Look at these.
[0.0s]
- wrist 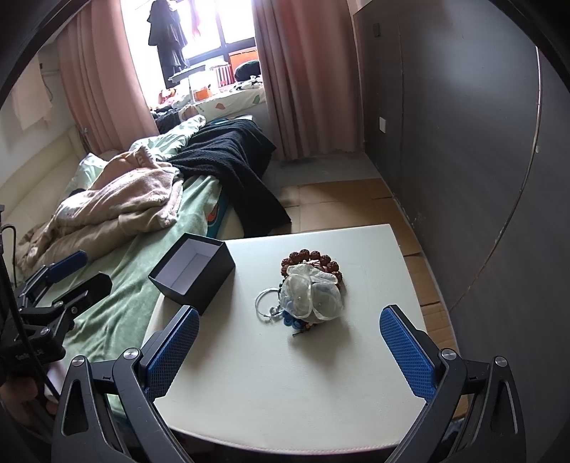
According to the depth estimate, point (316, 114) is one hundred thirty-six centimetres from the camera.
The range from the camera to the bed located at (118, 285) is thirty-nine centimetres.
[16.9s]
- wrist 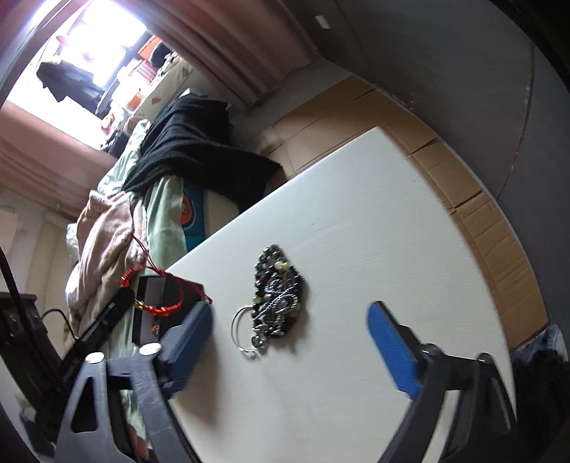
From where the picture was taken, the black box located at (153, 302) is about thirty centimetres away.
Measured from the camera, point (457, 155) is fifty-two centimetres away.
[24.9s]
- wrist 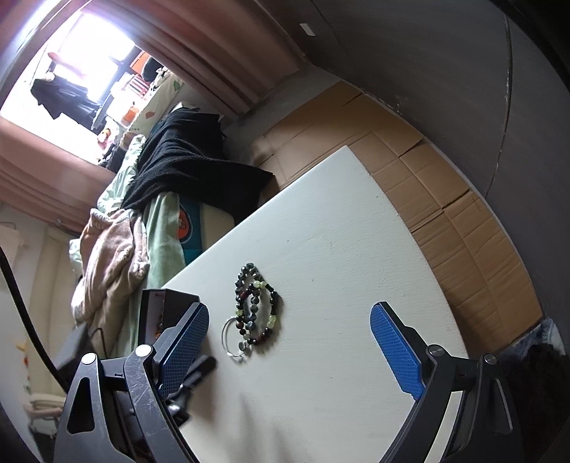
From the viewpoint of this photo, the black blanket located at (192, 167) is sixty-nine centimetres away.
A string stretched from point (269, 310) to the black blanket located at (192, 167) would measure sixty-six centimetres.
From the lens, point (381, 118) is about seventy-four centimetres away.
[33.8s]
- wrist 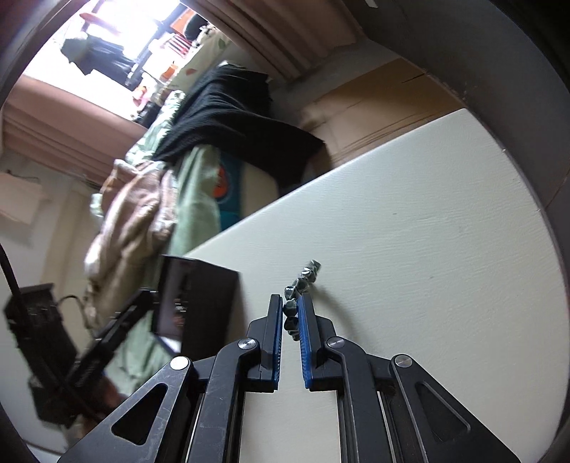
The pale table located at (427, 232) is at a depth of thirteen centimetres.
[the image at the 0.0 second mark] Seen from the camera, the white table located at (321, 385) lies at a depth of twenty-two centimetres.
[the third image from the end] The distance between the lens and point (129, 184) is fifty-seven centimetres.
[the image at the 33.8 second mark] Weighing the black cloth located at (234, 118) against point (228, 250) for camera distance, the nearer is point (228, 250).
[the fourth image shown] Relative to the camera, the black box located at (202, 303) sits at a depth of twenty-one centimetres.
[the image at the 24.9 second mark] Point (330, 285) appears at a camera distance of twenty centimetres.
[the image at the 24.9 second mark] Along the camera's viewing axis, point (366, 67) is sixty-one centimetres out.
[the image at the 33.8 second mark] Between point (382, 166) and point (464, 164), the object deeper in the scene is point (382, 166).
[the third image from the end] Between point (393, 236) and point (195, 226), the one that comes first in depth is point (393, 236).
